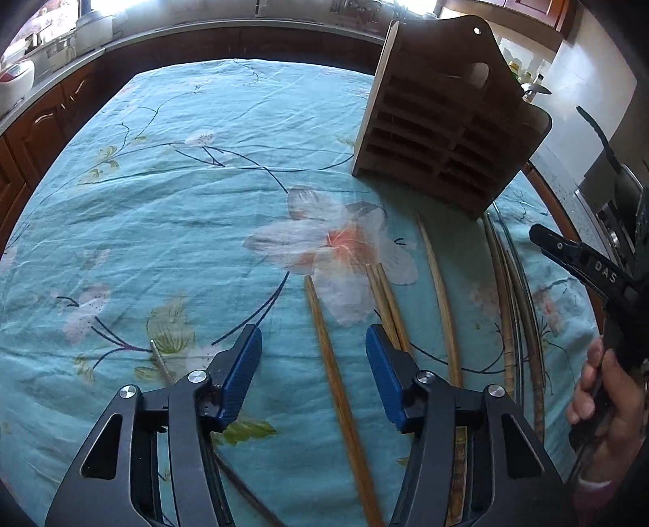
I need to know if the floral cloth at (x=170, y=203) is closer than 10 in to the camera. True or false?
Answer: true
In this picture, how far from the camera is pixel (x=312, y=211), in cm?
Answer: 17.5 cm
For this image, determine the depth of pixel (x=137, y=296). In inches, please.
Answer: 4.7 in
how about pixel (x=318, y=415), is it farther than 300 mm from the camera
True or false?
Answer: false
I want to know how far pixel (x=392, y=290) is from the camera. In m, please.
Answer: 0.154 m
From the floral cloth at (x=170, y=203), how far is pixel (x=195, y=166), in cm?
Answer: 4.4 cm
